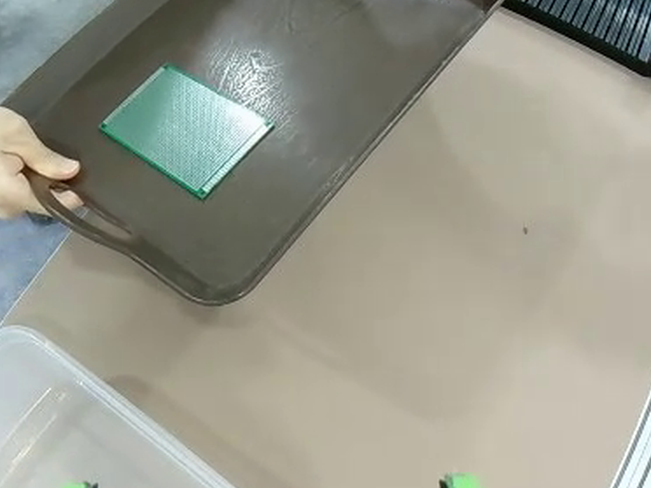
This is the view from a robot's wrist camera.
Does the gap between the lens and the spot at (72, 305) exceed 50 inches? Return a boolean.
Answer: false
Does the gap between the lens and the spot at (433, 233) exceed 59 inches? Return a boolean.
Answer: false
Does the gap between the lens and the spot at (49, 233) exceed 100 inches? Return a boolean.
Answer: false
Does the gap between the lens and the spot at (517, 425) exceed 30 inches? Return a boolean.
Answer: false
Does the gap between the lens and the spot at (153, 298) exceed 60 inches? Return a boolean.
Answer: false
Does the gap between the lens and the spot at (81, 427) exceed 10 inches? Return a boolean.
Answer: true
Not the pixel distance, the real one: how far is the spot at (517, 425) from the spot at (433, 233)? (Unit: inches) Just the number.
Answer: 8.1
